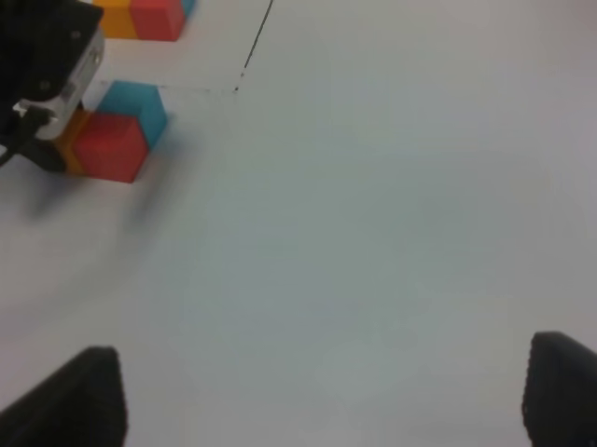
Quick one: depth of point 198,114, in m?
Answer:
0.513 m.
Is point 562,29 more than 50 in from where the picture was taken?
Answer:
No.
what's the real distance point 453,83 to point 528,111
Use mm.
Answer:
70 mm.
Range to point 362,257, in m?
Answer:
0.406 m.
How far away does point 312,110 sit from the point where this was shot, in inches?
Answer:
19.9 in.
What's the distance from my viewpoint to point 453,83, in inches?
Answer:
20.2 in.
